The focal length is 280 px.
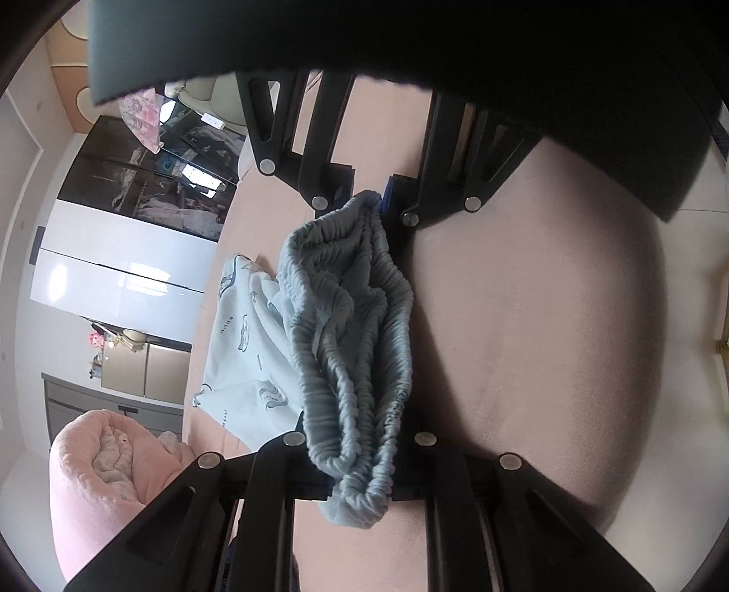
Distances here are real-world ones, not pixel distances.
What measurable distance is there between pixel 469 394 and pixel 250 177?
96.0cm

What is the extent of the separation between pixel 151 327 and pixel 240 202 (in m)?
1.342

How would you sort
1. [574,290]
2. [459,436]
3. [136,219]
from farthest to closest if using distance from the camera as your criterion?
1. [136,219]
2. [459,436]
3. [574,290]

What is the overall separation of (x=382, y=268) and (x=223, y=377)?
208mm

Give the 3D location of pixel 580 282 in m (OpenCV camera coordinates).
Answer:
(0.062, -0.008, 0.061)

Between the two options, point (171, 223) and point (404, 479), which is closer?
point (404, 479)

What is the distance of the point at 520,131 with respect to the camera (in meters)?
0.068

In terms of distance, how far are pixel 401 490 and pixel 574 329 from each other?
6.7cm

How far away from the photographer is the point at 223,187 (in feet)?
5.695

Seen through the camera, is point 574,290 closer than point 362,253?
Yes

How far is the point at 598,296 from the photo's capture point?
0.055 m

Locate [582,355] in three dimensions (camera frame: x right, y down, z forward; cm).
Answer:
(5.9, 1.2, 5.7)

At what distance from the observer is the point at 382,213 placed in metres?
0.116

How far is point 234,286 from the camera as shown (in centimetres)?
27.7

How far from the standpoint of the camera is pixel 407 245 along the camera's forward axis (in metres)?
0.124

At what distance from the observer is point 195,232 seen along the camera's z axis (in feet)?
5.454

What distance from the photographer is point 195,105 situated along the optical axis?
0.985m

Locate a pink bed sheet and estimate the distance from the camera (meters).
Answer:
[538,328], 0.069 meters
